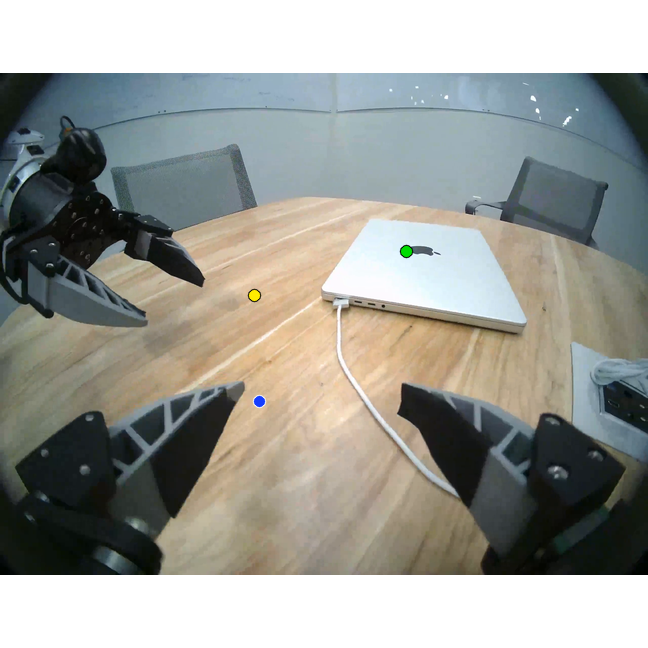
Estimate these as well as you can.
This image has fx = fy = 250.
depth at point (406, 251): 0.360 metres
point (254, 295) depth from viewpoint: 0.311 metres
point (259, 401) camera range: 0.184 metres
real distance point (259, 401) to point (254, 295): 0.162 metres
